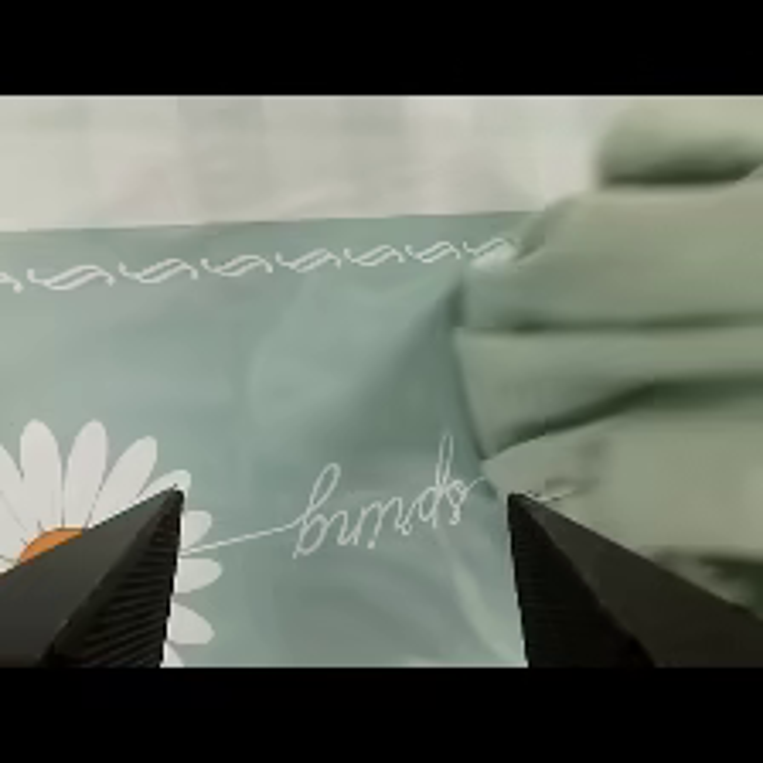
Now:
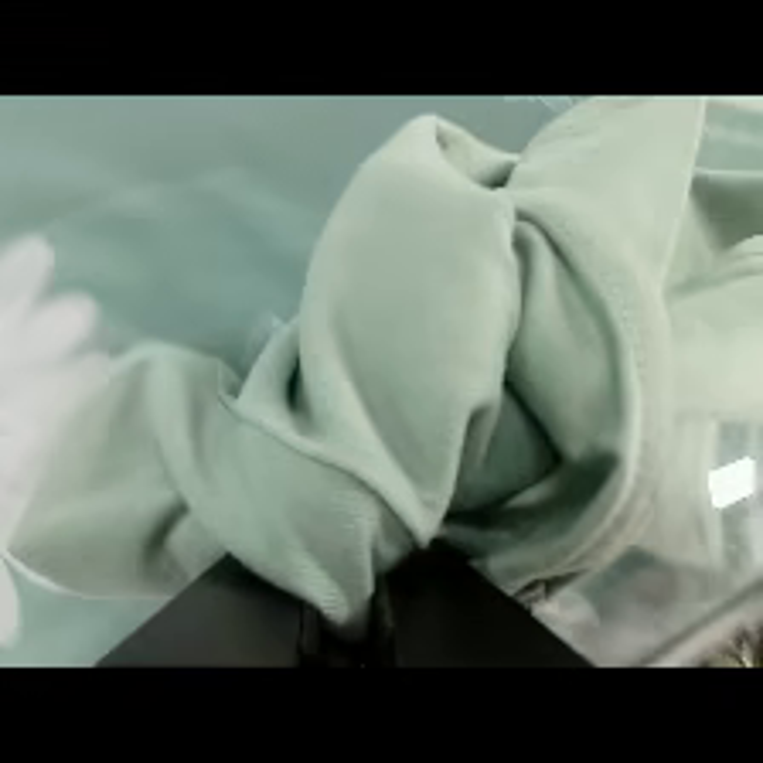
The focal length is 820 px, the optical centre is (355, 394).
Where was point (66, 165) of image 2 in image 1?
[155, 378]
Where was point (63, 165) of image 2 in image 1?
[153, 378]
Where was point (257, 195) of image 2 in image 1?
[306, 370]
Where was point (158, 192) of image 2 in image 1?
[226, 383]
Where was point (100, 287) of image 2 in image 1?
[187, 462]
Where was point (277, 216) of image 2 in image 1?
[325, 382]
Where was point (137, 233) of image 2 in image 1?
[213, 417]
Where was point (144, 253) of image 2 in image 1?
[219, 431]
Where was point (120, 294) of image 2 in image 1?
[203, 465]
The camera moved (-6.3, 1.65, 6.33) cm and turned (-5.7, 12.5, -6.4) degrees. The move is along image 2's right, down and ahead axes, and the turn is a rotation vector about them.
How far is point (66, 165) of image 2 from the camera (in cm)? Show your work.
Match in image 1: (155, 378)
Lens distortion: small
With the camera's turn undone = (155, 378) rotated by (5.7, -12.5, 6.4) degrees = (-43, 256)
Parallax in x = -43 - 66 = -109 px
Pixels from centre = -43 - 355 = -398 px
Depth = (focal length * move right - pixels from centre * move ahead) / parallax = (820 * (-6.3) - (-398) * 6.33) / (-109) = (-5166 - (-2519.34)) / (-109) = -2646.66 / (-109) = 24.3 cm
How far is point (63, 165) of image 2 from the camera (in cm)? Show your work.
Match in image 1: (153, 378)
Lens distortion: small
With the camera's turn undone = (153, 378) rotated by (5.7, -12.5, 6.4) degrees = (-45, 256)
Parallax in x = -45 - 63 = -108 px
Pixels from centre = -45 - 355 = -400 px
Depth = (focal length * move right - pixels from centre * move ahead) / parallax = (820 * (-6.3) - (-400) * 6.33) / (-108) = (-5166 - (-2532)) / (-108) = -2634 / (-108) = 24.4 cm
